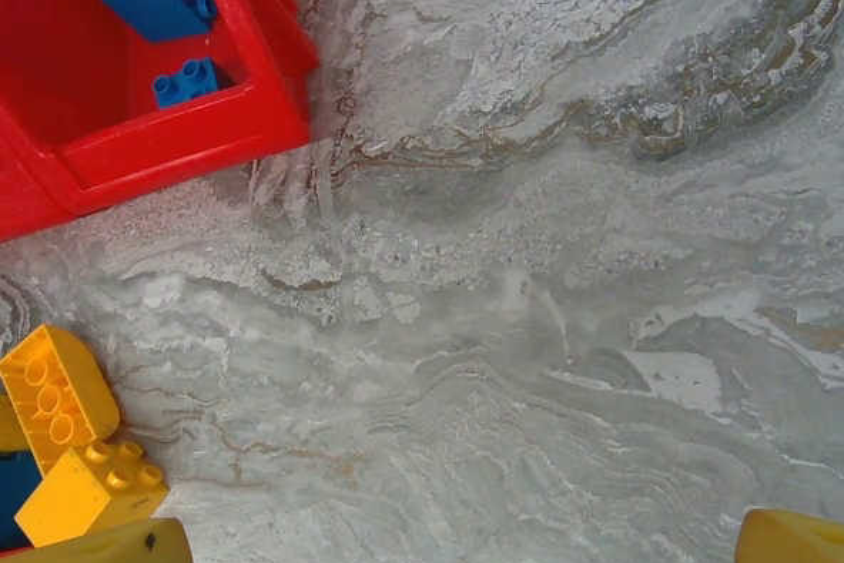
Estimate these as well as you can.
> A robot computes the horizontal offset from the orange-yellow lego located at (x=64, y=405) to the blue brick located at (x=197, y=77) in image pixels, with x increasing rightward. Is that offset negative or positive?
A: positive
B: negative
A: positive
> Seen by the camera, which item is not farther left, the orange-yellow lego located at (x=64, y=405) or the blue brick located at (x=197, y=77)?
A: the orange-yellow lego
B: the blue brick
B: the blue brick
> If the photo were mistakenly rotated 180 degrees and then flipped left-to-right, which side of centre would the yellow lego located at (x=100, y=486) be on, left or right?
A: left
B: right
A: left
